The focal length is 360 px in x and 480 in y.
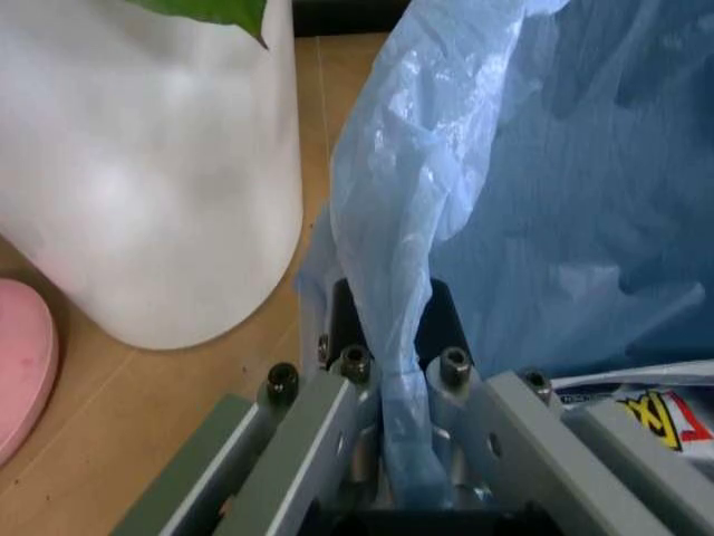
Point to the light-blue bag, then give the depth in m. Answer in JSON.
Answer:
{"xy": [523, 213], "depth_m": 0.207}

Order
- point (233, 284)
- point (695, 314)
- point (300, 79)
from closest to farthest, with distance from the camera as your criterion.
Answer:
point (695, 314), point (233, 284), point (300, 79)

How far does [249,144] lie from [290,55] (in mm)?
79

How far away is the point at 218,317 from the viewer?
442mm

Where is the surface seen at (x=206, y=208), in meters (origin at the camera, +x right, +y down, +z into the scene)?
(-0.136, -0.043, 0.333)

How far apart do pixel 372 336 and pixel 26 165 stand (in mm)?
288

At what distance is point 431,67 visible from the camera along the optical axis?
105 mm

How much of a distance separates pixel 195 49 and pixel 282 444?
242mm

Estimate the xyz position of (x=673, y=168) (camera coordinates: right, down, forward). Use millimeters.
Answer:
(155, -37, 173)

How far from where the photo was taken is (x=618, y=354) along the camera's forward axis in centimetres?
20.2

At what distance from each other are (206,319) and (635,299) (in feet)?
1.346

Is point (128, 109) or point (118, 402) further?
point (118, 402)

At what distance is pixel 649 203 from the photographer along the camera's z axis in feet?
0.603

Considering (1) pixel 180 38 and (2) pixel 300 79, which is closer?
(1) pixel 180 38

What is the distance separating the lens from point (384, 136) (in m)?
0.102

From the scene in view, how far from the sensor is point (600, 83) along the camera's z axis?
0.168 metres

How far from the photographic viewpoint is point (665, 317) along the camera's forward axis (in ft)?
0.626

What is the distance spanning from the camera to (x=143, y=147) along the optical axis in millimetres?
266
